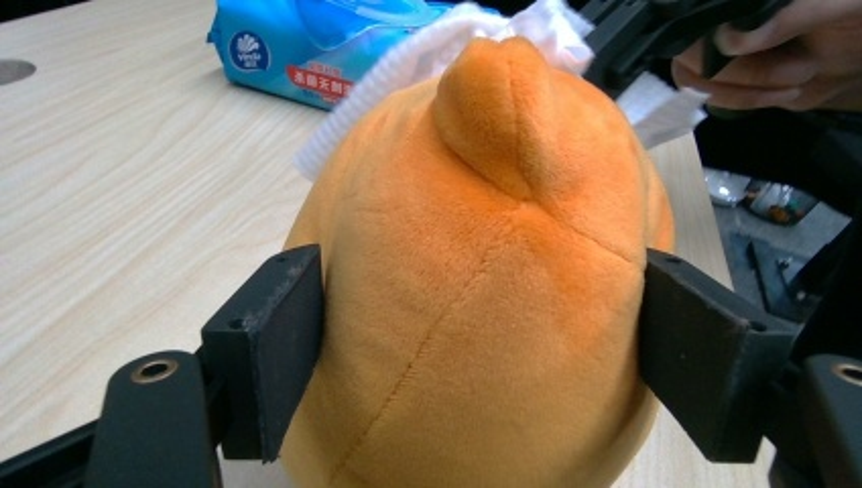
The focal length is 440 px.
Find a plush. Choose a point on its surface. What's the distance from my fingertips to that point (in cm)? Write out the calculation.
Where the fingertips would meet: pixel (468, 273), depth ~ 11.4 cm
Plush: pixel (486, 216), depth ~ 7.6 cm
Forward = object depth - fingertip depth = 7.6 - 11.4 = -3.8 cm
Right of the fingertips ~ 0.0 cm
Down from the fingertips ~ -1.2 cm
Straight-line distance = sqrt(forward**2 + right**2 + down**2) = sqrt((-3.8)**2 + 0.0**2 + (-1.2)**2) = 4.0 cm
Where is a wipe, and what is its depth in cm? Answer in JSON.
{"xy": [663, 110], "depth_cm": 13.7}
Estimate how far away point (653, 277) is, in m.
0.08
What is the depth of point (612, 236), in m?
0.08
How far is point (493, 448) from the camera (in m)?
0.07
